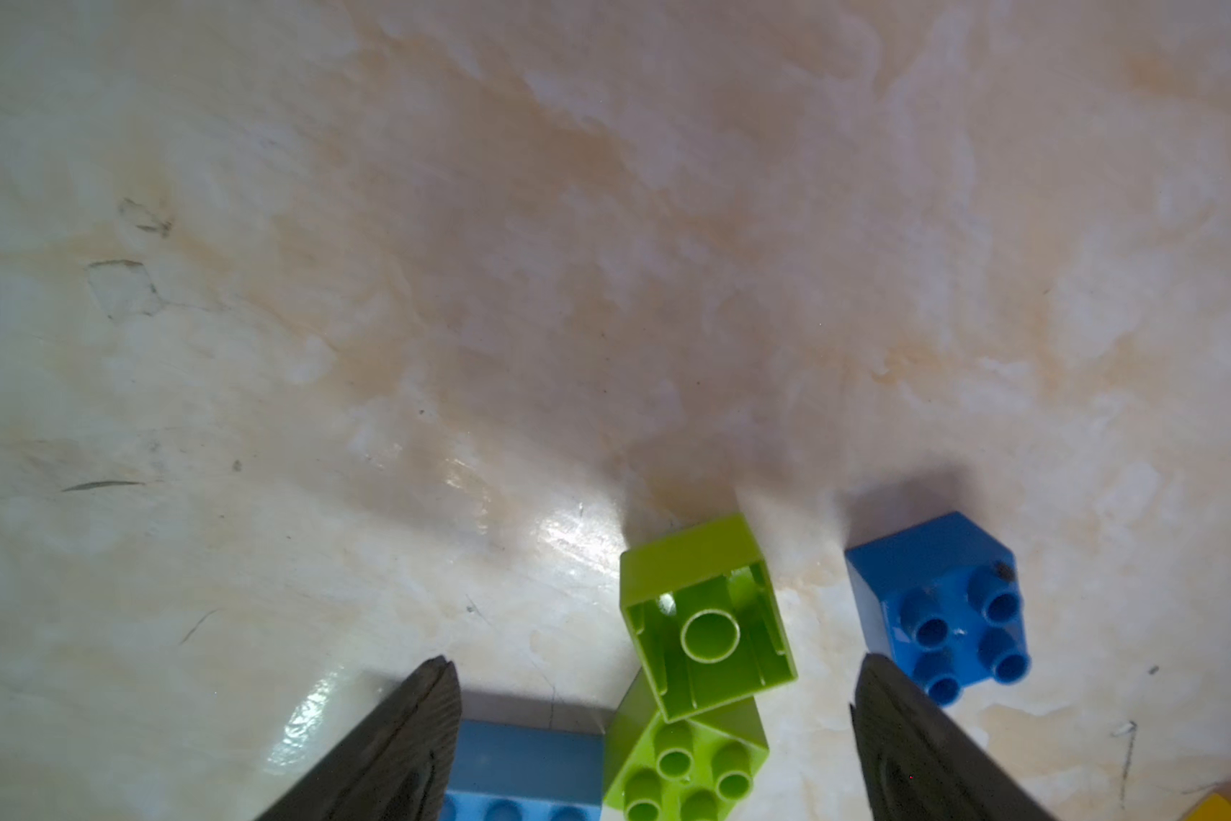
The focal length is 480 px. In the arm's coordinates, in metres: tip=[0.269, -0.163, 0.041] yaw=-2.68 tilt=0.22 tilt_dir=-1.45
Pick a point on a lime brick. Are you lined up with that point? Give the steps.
Lime brick: at (708, 623)
Going straight down, the gripper lands at: (645, 650)
Gap right in the picture ≈ 0.014 m
Gap up in the picture ≈ 0.001 m
Picture right, in the arm's axes = (cos(yaw), sin(yaw)) = (cos(-2.68), sin(-2.68)) = (-0.895, -0.445)
Picture up, in the arm's axes = (-sin(yaw), cos(yaw)) = (0.445, -0.895)
Move = gap right × picture right + gap up × picture up = 0.014 × (-0.895, -0.445) + 0.001 × (0.445, -0.895) = (-0.012, -0.007) m
Target = tip + move = (0.269, -0.163) + (-0.012, -0.007) = (0.257, -0.170) m
Length of the move = √((-0.012)² + (-0.007)²) = 0.014 m
Lined up (within 0.02 m)? 0.014 < 0.02, so yes
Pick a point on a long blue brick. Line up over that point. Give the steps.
Long blue brick: at (521, 802)
Going straight down, the gripper lands at: (645, 650)
Gap right in the picture ≈ -0.031 m
Gap up in the picture ≈ -0.044 m
Picture right, in the arm's axes = (cos(yaw), sin(yaw)) = (cos(-2.68), sin(-2.68)) = (-0.895, -0.445)
Picture up, in the arm's axes = (-sin(yaw), cos(yaw)) = (0.445, -0.895)
Move = gap right × picture right + gap up × picture up = -0.031 × (-0.895, -0.445) + (-0.044) × (0.445, -0.895) = (0.008, 0.053) m
Target = tip + move = (0.269, -0.163) + (0.008, 0.053) = (0.277, -0.110) m
Length of the move = √(0.008² + 0.053²) = 0.054 m
Lined up to begin with (within 0.02 m)? 0.054 ≥ 0.02, so no
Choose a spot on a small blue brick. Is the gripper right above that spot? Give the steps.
Small blue brick: at (941, 605)
Going straight down, the gripper lands at: (645, 650)
Gap right in the picture ≈ 0.067 m
Gap up in the picture ≈ 0.005 m
Picture right, in the arm's axes = (cos(yaw), sin(yaw)) = (cos(-2.68), sin(-2.68)) = (-0.895, -0.445)
Picture up, in the arm's axes = (-sin(yaw), cos(yaw)) = (0.445, -0.895)
Move = gap right × picture right + gap up × picture up = 0.067 × (-0.895, -0.445) + 0.005 × (0.445, -0.895) = (-0.058, -0.034) m
Target = tip + move = (0.269, -0.163) + (-0.058, -0.034) = (0.211, -0.197) m
Length of the move = √((-0.058)² + (-0.034)²) = 0.067 m
Lined up (within 0.02 m)? 0.067 ≥ 0.02, so no
